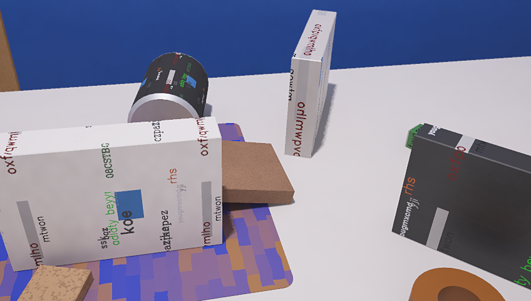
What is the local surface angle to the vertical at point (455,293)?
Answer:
0°.
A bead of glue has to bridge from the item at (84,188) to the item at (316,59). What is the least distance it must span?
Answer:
127 mm.
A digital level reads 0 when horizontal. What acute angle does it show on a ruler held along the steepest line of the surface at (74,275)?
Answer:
0°.
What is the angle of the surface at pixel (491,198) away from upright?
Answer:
0°.
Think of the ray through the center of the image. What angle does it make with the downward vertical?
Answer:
56°.
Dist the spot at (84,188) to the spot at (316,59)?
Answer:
242 mm.
